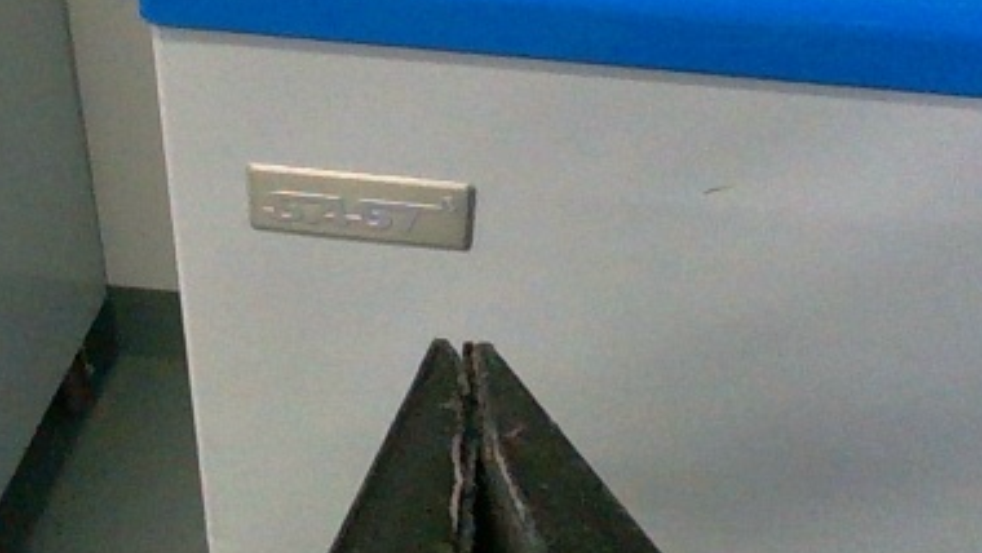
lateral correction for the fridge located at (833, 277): Right.
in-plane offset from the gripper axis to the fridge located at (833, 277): 13.0 centimetres right, 11.2 centimetres down.
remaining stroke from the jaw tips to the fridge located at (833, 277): 16.8 centimetres.
